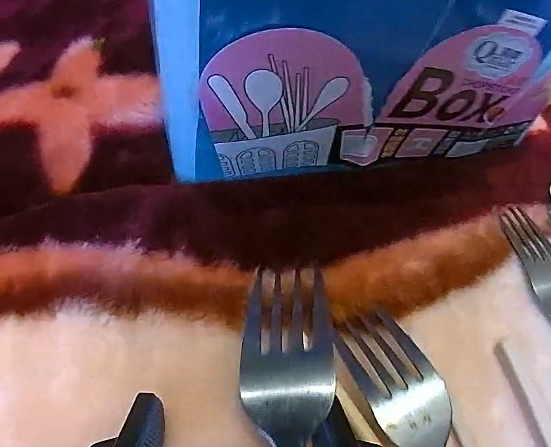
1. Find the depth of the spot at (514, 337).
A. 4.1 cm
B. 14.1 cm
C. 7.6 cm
B
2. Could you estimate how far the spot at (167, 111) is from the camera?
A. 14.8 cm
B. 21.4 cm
A
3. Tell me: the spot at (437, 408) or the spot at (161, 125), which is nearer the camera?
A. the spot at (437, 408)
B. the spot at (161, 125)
A
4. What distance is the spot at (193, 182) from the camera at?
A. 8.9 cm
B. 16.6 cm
B
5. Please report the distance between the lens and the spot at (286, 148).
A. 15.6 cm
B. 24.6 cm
A
